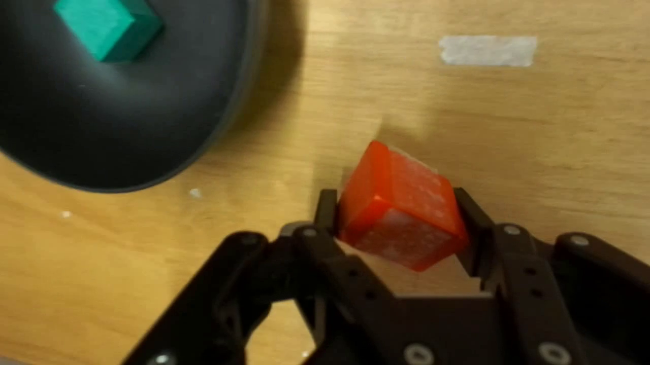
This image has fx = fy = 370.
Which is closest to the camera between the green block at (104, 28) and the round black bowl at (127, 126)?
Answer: The green block
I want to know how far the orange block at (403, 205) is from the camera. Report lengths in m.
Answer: 0.13 meters
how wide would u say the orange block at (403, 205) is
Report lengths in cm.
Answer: 5 centimeters
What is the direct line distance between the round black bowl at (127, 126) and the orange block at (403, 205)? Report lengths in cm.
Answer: 16 centimeters
